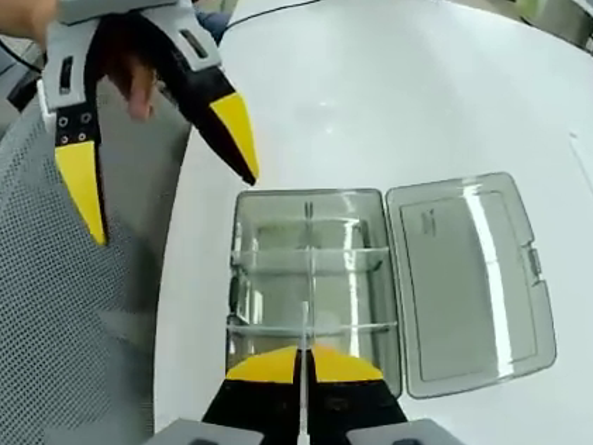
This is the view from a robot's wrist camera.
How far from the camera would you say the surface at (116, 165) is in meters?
0.257
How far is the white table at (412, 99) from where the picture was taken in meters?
0.352
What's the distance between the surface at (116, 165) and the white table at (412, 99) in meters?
0.366
